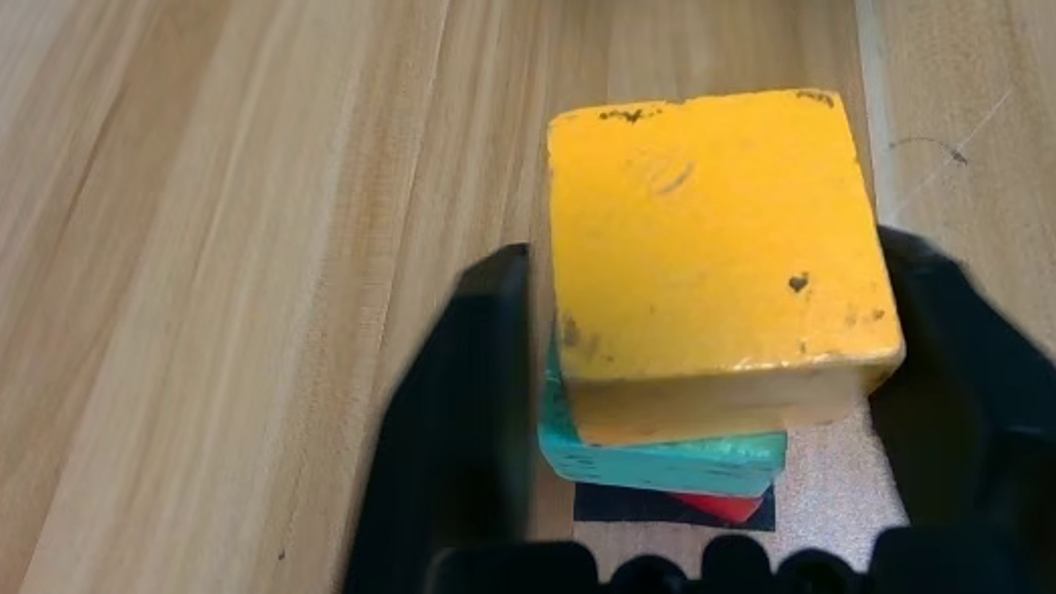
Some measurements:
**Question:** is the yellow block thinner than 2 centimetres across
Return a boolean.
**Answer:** False

